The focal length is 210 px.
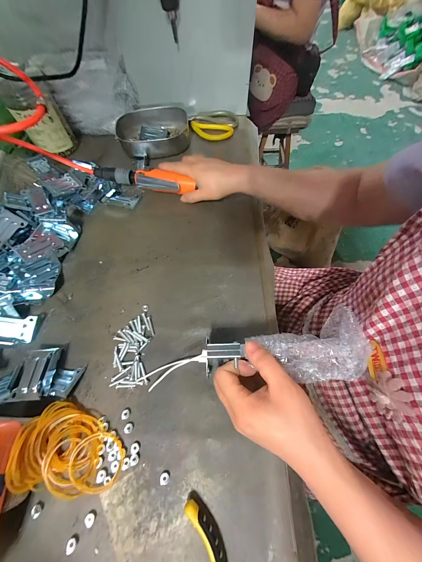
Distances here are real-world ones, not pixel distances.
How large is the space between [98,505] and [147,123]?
2.200 ft

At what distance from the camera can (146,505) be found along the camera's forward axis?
8.54 inches

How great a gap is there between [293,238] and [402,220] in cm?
84.8

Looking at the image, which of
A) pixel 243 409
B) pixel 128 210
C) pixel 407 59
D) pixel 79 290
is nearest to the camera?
pixel 243 409

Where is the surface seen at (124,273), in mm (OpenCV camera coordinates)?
(-140, -13, 341)

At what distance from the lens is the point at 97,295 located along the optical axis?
326mm

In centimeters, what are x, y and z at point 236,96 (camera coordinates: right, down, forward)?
(8.1, -59.4, 68.4)

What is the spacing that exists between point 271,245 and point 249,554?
1117 mm

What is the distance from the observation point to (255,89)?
2.841ft

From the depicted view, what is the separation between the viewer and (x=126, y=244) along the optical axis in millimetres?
366

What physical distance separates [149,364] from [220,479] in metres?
0.145

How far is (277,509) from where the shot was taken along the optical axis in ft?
0.697

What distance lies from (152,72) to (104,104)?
173mm

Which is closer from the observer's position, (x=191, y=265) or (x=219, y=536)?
(x=219, y=536)

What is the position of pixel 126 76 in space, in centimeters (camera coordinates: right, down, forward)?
(-18.2, -43.9, 45.6)

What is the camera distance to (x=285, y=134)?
3.449 feet

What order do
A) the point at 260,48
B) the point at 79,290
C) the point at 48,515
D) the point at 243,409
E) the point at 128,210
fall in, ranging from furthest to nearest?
the point at 260,48, the point at 128,210, the point at 79,290, the point at 48,515, the point at 243,409

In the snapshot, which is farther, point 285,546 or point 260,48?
point 260,48

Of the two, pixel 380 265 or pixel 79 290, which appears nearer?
pixel 380 265

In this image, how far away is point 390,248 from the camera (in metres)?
0.219

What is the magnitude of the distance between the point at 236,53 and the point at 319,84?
6.622 ft

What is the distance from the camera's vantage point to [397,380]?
17.2 centimetres

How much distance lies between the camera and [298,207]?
0.358 meters
